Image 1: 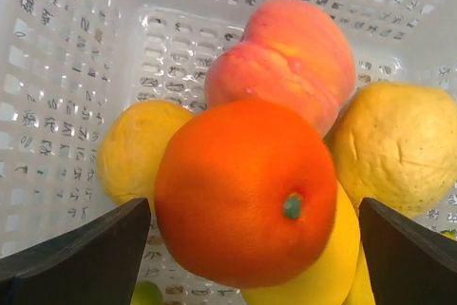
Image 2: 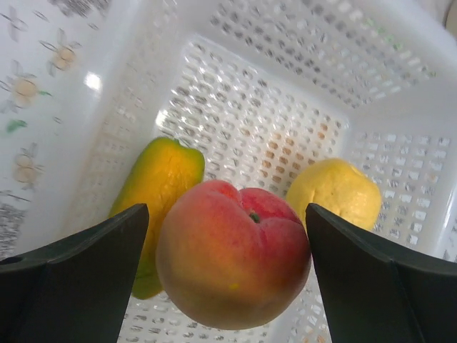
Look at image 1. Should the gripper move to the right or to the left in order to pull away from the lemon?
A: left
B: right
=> A
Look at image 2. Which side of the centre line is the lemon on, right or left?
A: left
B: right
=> B
